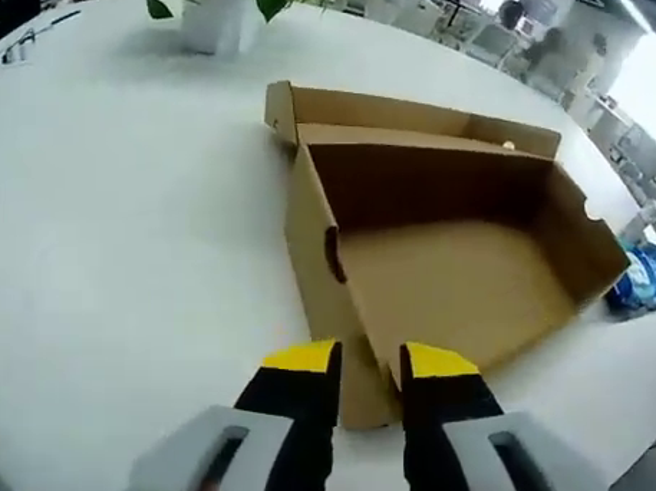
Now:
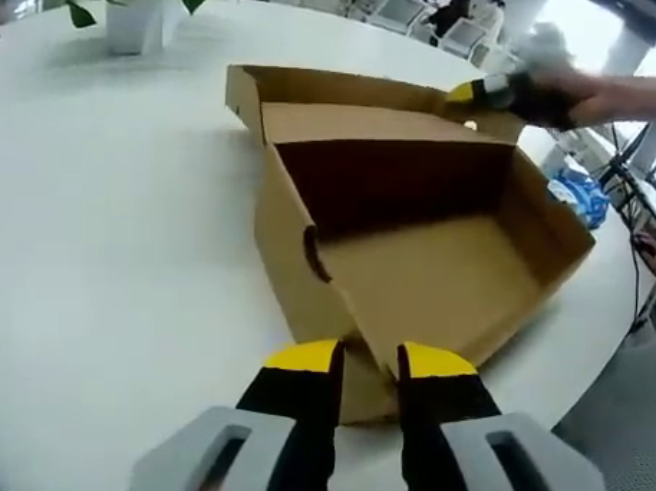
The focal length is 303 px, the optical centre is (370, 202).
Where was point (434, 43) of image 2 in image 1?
[523, 79]
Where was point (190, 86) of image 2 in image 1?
[258, 97]
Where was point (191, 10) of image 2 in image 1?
[268, 17]
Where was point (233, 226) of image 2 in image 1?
[268, 263]
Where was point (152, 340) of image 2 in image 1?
[156, 362]
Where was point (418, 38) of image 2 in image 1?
[508, 72]
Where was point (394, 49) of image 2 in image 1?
[483, 83]
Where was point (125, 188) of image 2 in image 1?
[166, 198]
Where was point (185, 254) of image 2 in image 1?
[211, 284]
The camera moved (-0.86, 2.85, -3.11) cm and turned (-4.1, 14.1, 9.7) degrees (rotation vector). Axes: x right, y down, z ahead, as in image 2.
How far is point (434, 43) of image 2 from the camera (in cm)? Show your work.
In image 1: (523, 79)
Lens distortion: too large to triangulate
Depth by eye ≈ 268.2 cm
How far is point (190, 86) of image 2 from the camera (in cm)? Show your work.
In image 1: (258, 97)
Lens distortion: too large to triangulate
Depth by eye ≈ 33.0 cm
